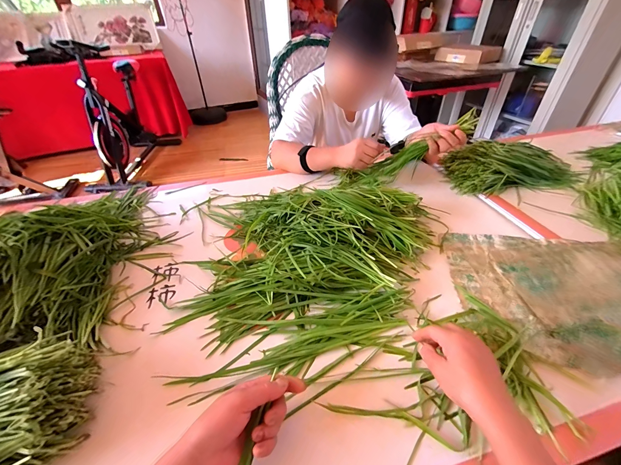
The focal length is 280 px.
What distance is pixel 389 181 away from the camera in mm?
744

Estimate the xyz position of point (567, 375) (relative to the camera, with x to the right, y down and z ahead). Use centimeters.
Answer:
(34.9, 19.4, 37.9)

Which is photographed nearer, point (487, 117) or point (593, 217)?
point (593, 217)

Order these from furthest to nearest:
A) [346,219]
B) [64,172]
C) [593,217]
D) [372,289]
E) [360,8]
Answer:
[64,172] > [360,8] > [593,217] > [346,219] > [372,289]

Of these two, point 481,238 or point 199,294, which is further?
point 481,238

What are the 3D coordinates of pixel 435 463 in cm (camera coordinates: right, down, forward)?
(14.0, 26.0, 31.4)

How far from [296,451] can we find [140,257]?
1.494ft

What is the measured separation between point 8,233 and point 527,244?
92.6 cm

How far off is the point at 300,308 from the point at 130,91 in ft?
8.754

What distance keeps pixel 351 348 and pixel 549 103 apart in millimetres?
2312

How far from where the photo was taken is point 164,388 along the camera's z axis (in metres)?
0.376

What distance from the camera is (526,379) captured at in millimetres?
360

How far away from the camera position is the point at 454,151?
0.804 metres

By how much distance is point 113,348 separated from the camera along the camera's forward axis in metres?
0.412

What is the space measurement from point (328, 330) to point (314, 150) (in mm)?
520

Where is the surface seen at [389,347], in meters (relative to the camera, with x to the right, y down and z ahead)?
(0.117, 0.170, 0.413)

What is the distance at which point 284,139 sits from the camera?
0.849 metres

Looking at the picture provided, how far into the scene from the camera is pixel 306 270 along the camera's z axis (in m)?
0.487

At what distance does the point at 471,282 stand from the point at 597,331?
16.9 cm

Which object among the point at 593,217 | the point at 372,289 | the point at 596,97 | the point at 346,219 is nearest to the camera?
the point at 372,289

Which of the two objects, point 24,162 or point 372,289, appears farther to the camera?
point 24,162

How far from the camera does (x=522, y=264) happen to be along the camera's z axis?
0.515 meters

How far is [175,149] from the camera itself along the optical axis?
2.596 metres
